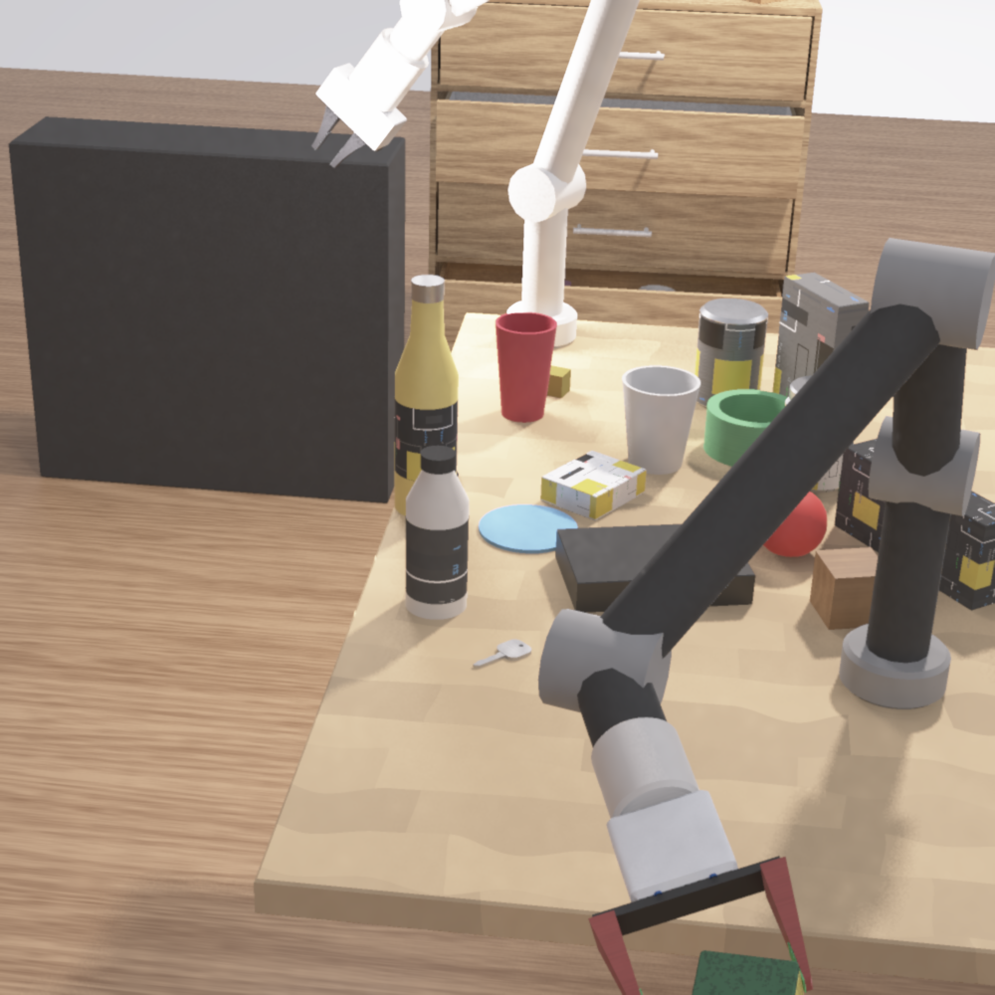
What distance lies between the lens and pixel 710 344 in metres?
1.91

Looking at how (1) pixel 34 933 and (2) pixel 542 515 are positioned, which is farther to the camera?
(1) pixel 34 933

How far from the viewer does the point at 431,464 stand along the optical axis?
4.801 feet

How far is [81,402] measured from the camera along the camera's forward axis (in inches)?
126.42

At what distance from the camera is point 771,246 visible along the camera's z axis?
3367mm

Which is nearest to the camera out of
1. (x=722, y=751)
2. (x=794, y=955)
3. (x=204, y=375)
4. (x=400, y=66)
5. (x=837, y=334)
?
(x=794, y=955)

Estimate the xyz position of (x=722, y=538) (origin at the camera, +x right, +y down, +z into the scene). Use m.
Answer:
(0.149, 0.027, 1.160)

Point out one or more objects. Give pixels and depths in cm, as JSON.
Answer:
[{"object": "cup", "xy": [524, 363], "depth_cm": 185.9}]

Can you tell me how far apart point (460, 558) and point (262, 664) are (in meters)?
1.29

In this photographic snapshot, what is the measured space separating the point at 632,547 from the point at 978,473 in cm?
44.9

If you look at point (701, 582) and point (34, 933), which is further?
point (34, 933)

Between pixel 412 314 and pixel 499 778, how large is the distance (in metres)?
0.49

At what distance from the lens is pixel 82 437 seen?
10.638 feet

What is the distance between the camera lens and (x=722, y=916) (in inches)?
46.22

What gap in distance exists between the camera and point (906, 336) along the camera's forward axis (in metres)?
1.17

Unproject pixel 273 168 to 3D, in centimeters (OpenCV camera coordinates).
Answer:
(-38.0, -55.8, 297.5)

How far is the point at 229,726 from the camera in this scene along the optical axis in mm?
2568

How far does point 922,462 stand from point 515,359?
634 mm
